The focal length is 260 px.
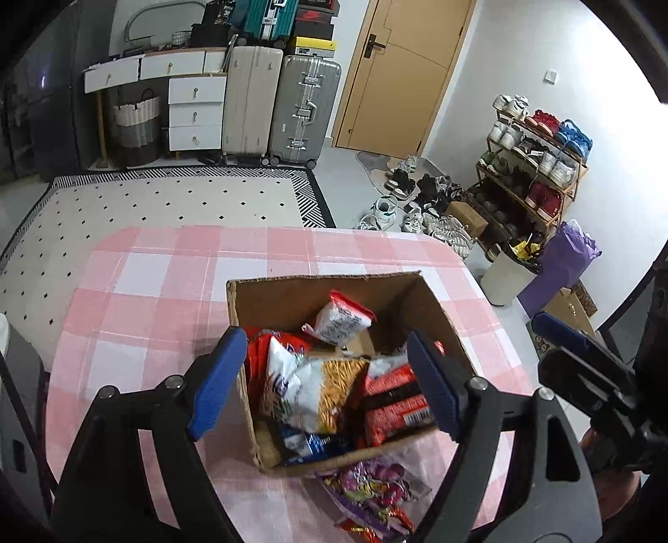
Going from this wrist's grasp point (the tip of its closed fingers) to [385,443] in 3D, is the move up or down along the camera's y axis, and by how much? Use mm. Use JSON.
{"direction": "down", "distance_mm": 120}

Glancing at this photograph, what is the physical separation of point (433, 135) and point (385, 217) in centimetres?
169.2

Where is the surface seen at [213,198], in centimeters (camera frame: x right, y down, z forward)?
(-73.4, -44.1, 150.7)

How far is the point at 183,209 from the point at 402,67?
2324 mm

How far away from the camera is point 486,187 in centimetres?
208.9

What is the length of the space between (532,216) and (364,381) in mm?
2327

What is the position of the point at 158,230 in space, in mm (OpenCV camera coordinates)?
(-332, -72, 428)

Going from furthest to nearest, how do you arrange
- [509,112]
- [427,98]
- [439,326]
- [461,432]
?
[427,98] > [509,112] > [439,326] > [461,432]

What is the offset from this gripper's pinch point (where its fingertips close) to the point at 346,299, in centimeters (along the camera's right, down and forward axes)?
(2.1, 0.2, 16.9)

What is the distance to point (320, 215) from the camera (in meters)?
1.674

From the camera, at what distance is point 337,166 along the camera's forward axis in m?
2.223

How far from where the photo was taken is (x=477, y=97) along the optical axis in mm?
1963

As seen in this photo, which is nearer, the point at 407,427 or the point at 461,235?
the point at 407,427

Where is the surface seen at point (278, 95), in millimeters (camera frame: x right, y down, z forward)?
(-361, -1260, 1577)

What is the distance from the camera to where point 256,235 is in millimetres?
491

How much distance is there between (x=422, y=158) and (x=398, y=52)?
4.412 feet

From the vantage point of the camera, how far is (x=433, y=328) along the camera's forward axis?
11.88 inches

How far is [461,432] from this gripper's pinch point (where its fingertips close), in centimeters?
8.3

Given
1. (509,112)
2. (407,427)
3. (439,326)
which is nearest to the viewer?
(407,427)

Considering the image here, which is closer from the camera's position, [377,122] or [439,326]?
[439,326]

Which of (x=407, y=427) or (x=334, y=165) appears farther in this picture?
(x=334, y=165)

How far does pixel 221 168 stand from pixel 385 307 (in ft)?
6.268

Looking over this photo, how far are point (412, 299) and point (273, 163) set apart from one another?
194.1 centimetres

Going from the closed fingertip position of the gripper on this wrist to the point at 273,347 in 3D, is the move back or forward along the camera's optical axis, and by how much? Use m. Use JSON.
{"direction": "forward", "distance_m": 0.094}

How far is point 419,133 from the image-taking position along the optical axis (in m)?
2.524

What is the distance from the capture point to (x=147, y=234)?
0.414 meters

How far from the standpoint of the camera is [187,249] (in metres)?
0.416
